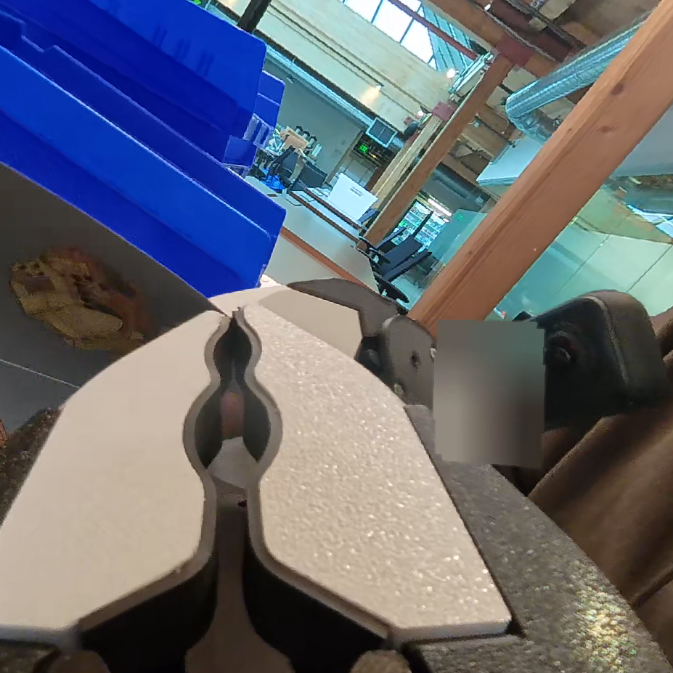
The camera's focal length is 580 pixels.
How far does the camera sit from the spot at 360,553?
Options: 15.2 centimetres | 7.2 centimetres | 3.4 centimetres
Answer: 7.2 centimetres
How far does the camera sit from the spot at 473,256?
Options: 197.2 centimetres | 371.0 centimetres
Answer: 197.2 centimetres
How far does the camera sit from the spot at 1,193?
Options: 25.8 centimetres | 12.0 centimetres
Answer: 12.0 centimetres
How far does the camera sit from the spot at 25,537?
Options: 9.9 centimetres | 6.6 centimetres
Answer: 6.6 centimetres
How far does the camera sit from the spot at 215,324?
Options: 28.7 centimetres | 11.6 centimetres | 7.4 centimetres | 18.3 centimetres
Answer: 11.6 centimetres
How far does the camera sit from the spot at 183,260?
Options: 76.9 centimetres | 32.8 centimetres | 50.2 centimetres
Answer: 32.8 centimetres
